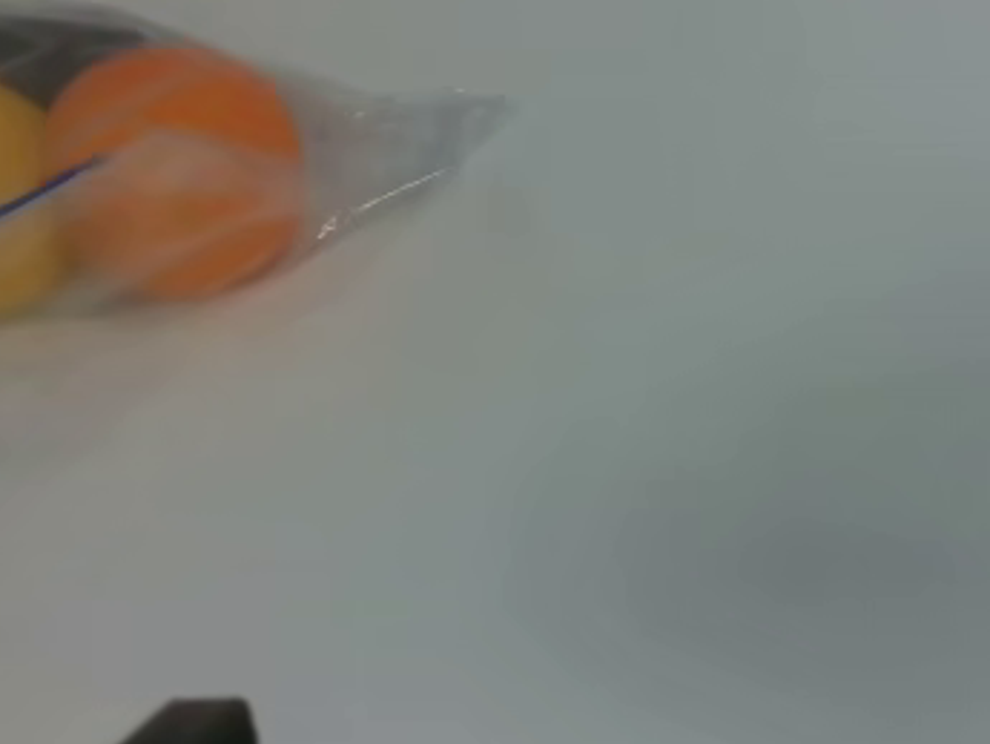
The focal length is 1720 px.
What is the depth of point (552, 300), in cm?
49.1
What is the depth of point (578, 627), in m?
0.42
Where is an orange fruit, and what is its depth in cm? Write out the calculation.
Location: (193, 211)
Edge pixels: (149, 48), (211, 293)
Span in pixels = sqrt((211 - 149)^2 + (293 - 48)^2) = 253 px
Real span ≈ 7.4 cm
Depth = focal length * real span / span in pixels = 1720 * 7.4 / 253 = 50.3 cm
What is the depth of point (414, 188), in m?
0.53
